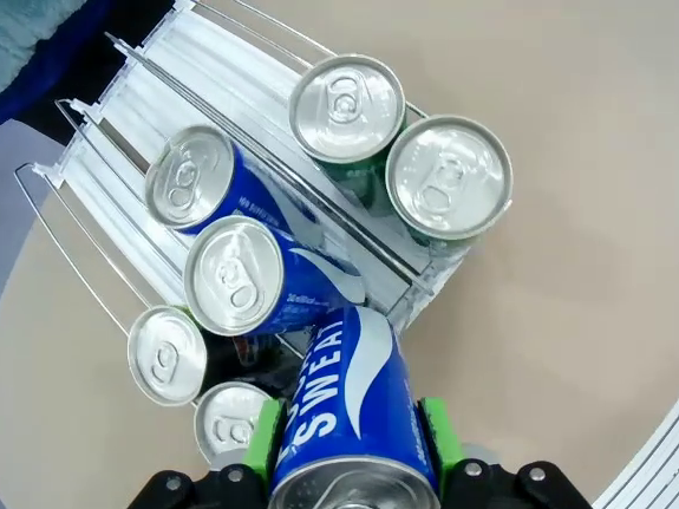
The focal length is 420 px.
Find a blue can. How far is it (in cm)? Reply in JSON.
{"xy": [354, 483], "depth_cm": 10.0}
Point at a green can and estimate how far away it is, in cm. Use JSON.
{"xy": [348, 100], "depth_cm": 17.4}
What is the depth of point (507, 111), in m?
0.296
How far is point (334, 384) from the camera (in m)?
0.134
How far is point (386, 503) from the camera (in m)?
0.102
